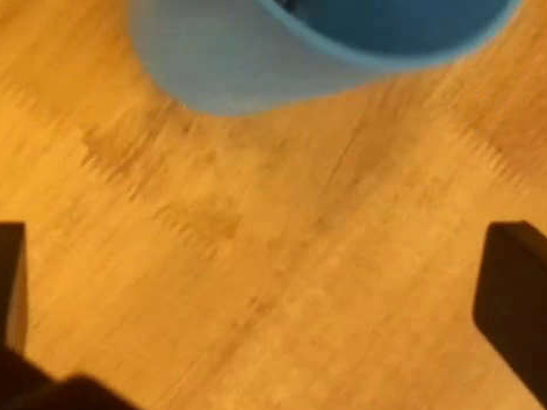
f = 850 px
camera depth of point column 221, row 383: 28.4 cm
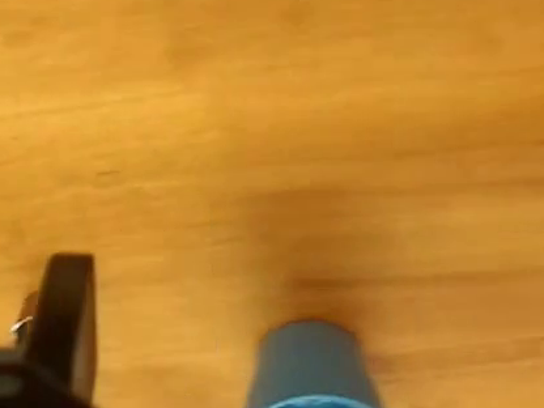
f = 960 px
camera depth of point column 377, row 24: 44.1 cm
